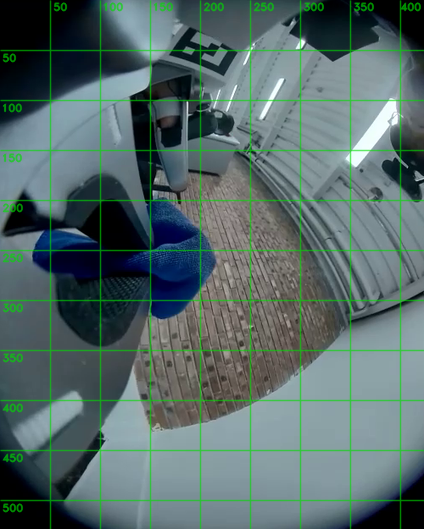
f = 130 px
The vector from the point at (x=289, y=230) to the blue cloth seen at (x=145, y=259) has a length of 182.9 cm.
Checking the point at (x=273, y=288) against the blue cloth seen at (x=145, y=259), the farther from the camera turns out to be the point at (x=273, y=288).
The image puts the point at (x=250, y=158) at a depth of 235.0 cm.
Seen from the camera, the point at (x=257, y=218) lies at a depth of 142.1 cm.
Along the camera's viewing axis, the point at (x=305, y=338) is 82.7 cm out.
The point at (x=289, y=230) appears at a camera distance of 150.3 cm.
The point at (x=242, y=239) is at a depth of 117.6 cm.
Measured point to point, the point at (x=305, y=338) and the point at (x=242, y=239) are 104.5 cm apart.
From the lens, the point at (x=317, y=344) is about 82.0 cm away.
